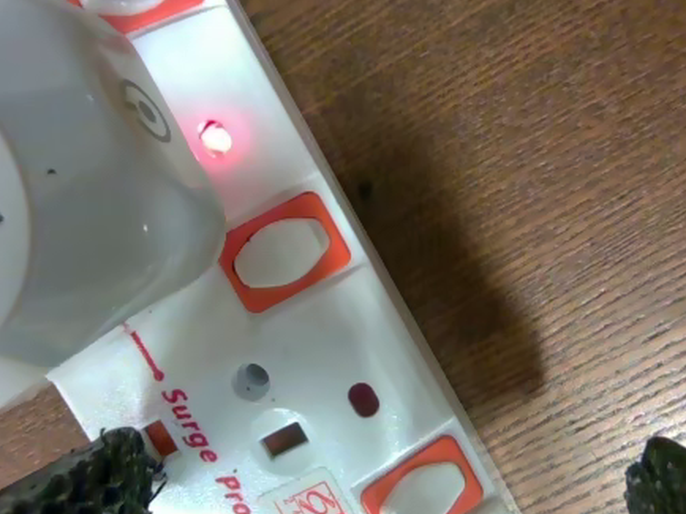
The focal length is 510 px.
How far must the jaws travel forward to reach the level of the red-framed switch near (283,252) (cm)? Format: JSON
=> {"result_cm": 1.7}
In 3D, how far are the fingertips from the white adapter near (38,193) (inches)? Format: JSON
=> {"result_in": 2.8}
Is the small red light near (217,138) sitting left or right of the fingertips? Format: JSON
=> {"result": "left"}
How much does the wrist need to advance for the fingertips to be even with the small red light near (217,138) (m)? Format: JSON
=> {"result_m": 0.023}
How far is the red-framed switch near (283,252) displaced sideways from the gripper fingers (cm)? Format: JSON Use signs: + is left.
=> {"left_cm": 2.1}
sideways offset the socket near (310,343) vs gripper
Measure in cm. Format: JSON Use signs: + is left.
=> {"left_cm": 1.6}
